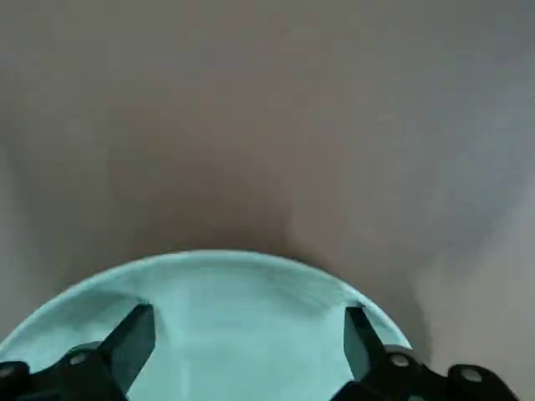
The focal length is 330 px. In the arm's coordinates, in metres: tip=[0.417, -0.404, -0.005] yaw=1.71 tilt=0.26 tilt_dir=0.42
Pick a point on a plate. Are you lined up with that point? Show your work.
Plate: at (242, 296)
Going straight down, the gripper lands at: (251, 310)
Offset right in the picture: about -0.004 m
Offset up in the picture: about 0.014 m
Picture right, in the arm's axes = (cos(yaw), sin(yaw)) = (cos(1.71), sin(1.71)) = (-0.139, 0.990)
Picture up, in the arm's axes = (-sin(yaw), cos(yaw)) = (-0.990, -0.139)
Move = offset right * picture right + offset up * picture up = -0.004 * (-0.139, 0.990) + 0.014 * (-0.990, -0.139) = (-0.013, -0.006) m
New position = tip + move = (0.417, -0.404) + (-0.013, -0.006) = (0.404, -0.410) m
Distance to move = sqrt((-0.013)^2 + (-0.006)^2) = 0.014 m
Lined up (within 0.02 m)? 0.014 < 0.02, so yes
